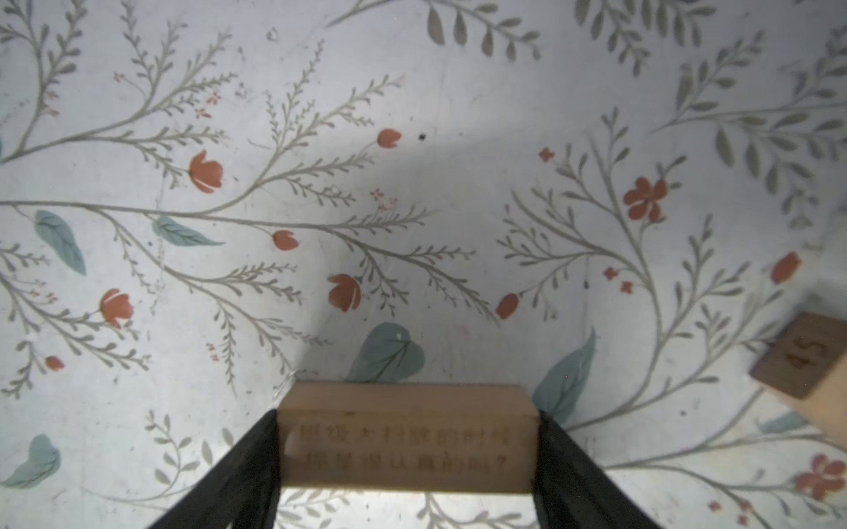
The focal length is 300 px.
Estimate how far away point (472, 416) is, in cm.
8.3
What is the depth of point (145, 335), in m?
0.100
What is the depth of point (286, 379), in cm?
10.0
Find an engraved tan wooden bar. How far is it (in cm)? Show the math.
Pixel: (445, 437)
Endpoints: (280, 433), (537, 440)
Size in the image = √((537 - 280)² + (440 - 433)²) = 257 px
Actual size ≈ 7.3 cm
Distance = focal length × actual size / size in the image = 300 × 7.3 / 257 = 8.5 cm
